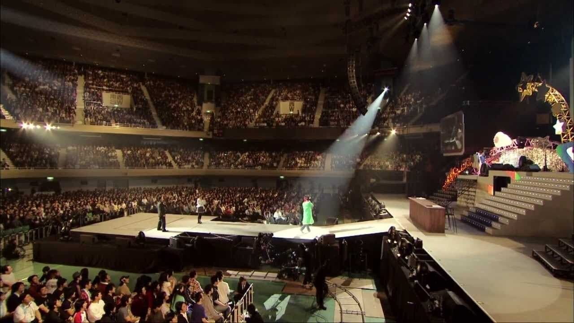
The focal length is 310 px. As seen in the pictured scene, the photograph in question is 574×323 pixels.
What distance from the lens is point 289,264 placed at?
995 cm

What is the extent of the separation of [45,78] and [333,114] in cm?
2099

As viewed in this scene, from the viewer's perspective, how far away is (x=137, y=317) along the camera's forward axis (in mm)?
5871

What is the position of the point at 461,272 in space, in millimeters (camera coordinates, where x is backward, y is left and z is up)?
(-5969, -3364, -2146)

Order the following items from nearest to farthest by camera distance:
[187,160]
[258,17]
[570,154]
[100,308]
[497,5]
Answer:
[100,308]
[570,154]
[497,5]
[258,17]
[187,160]

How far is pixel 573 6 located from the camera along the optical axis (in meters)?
10.2

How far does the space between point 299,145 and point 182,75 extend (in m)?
12.2

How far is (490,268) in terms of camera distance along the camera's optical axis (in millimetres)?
6215

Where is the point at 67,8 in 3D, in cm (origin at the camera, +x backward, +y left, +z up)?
(-1709, 1213, 842)

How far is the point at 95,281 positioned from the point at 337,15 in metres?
18.8

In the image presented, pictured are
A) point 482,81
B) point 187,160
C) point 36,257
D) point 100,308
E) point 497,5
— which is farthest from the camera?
point 187,160

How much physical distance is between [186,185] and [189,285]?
20.1 m

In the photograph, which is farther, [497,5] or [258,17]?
[258,17]

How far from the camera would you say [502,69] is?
1545 centimetres

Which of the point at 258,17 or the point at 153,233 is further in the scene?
the point at 258,17

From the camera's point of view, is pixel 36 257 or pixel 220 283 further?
pixel 36 257

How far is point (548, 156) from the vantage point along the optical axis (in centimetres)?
1030

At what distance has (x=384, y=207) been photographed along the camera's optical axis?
1364cm

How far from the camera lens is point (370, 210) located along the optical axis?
14.3 meters

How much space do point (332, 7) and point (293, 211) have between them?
42.3ft

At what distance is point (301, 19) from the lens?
2028 centimetres

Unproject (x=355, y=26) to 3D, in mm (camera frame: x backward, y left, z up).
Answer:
(-13883, -3083, 6056)

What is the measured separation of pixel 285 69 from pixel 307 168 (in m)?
8.53
